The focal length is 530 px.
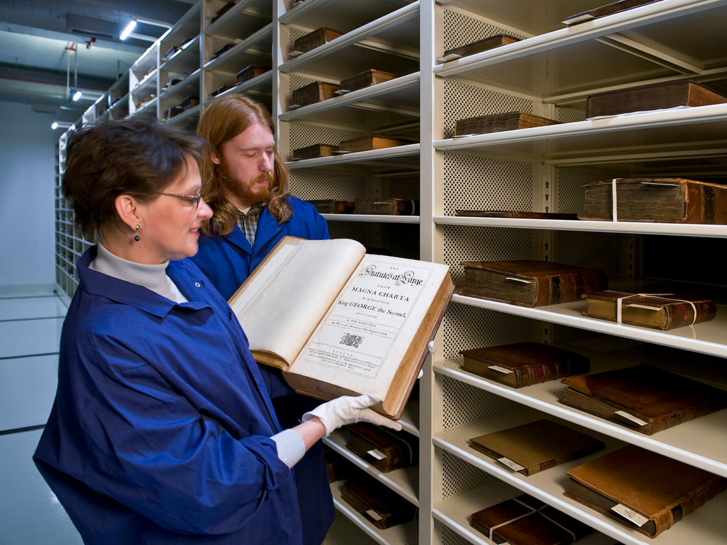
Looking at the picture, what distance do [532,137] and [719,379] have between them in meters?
0.96

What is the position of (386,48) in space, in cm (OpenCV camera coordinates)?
(10, -92, 215)

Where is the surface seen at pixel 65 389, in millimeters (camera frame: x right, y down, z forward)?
(-548, 215, 971)

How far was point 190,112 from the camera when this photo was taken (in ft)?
11.7

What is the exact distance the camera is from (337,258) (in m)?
1.44

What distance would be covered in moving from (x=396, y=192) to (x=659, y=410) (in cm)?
180

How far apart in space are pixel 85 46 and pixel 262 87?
17.8 ft

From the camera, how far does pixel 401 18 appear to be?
1.76 metres

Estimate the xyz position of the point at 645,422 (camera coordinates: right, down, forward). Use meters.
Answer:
(0.66, 0.35, 1.22)

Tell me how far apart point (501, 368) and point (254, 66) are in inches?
85.0

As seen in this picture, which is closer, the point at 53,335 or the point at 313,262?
the point at 313,262

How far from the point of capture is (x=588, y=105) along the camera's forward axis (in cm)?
127

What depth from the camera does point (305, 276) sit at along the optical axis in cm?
144

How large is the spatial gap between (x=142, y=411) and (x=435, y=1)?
143cm

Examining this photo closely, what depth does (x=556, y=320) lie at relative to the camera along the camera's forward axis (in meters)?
1.36

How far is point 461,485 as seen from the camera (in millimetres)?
1878

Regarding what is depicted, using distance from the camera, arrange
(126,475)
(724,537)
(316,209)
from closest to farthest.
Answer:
(126,475), (724,537), (316,209)

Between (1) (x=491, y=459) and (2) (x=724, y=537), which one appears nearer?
(2) (x=724, y=537)

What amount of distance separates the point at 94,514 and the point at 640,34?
5.21 feet

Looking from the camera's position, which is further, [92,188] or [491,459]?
[491,459]

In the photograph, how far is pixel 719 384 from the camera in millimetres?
1559

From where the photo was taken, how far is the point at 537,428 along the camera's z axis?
1797 mm

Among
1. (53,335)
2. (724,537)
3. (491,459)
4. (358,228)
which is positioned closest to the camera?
(724,537)
